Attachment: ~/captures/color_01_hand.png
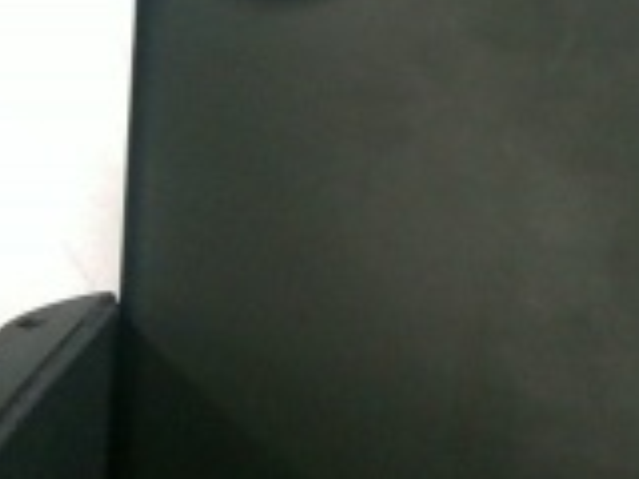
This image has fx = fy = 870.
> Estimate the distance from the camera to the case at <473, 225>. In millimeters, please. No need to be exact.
82 millimetres
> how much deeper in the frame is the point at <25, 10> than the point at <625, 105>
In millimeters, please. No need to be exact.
138 millimetres
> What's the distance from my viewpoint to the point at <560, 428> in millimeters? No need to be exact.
79 millimetres
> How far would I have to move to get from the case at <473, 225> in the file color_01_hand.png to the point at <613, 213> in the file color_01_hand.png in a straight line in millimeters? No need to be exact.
13 millimetres
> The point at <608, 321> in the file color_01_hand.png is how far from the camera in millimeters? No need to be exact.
80 millimetres
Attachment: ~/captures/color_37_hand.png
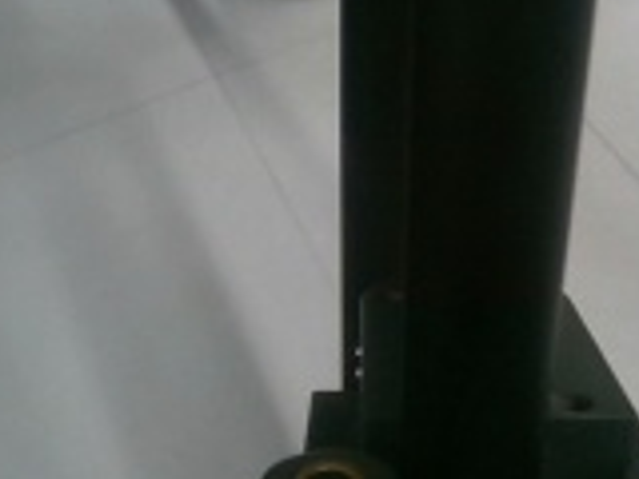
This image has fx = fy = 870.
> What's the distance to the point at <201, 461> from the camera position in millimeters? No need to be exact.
214 millimetres
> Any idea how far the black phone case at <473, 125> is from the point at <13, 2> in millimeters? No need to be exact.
324 millimetres
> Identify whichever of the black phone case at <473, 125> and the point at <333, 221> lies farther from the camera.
the point at <333, 221>
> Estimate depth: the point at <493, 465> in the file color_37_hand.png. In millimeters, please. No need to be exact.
71 millimetres
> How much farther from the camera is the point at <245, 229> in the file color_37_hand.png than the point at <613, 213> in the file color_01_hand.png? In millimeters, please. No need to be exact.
176 millimetres
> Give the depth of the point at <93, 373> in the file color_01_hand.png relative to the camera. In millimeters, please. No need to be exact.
80 millimetres
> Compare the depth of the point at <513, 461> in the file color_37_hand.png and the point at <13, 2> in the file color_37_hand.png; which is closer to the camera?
the point at <513, 461> in the file color_37_hand.png
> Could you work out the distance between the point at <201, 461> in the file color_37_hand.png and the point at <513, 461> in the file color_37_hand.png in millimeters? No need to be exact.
154 millimetres
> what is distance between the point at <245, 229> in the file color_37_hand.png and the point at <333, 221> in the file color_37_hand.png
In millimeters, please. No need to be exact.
26 millimetres
